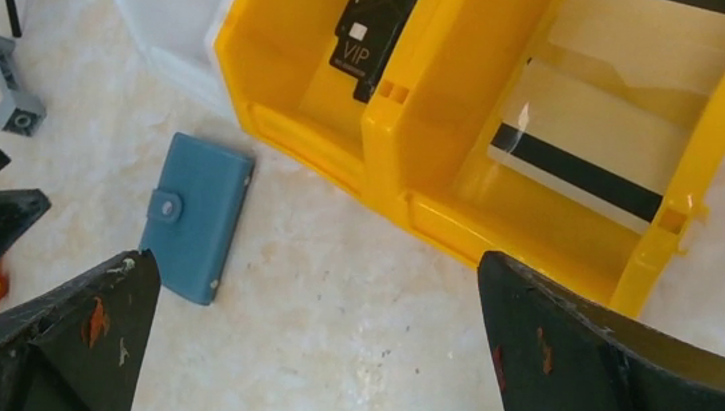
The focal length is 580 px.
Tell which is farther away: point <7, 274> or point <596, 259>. Point <7, 274>
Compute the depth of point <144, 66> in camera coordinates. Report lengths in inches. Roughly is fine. 19 inches
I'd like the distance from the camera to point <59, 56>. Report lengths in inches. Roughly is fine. 22 inches
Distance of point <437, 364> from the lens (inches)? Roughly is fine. 12 inches
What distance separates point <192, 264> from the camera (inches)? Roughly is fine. 15 inches
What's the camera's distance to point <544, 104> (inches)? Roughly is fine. 11 inches
